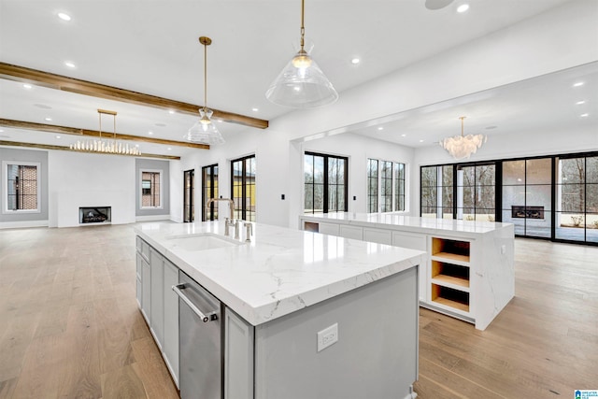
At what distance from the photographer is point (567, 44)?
7.18ft

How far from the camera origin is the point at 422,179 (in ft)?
29.7

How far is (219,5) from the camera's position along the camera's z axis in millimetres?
2297

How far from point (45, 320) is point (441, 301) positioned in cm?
403

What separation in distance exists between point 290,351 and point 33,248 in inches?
299

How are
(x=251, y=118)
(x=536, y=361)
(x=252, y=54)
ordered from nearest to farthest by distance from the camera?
(x=536, y=361)
(x=252, y=54)
(x=251, y=118)

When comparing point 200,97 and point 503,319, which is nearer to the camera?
point 503,319

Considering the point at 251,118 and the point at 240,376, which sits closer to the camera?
the point at 240,376

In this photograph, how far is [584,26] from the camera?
83.3 inches

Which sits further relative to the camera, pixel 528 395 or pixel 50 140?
pixel 50 140

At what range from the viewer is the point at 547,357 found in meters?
2.04

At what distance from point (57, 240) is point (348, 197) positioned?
24.7 feet

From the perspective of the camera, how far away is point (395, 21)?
2.51m

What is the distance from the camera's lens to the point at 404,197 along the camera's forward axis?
8.94 metres

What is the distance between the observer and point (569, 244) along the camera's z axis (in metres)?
6.34

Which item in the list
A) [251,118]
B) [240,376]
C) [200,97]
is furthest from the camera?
[251,118]

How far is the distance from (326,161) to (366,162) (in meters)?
1.39

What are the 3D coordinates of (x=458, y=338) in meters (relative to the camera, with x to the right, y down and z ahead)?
(1.39, 1.22, 2.31)

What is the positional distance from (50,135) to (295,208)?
7.20 meters

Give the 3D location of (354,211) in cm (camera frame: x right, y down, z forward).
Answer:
(143, 31, 679)

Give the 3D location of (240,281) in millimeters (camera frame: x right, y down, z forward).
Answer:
(-243, 342, 1098)

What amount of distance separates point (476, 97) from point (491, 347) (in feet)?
7.87

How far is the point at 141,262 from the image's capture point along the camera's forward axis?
2467 mm
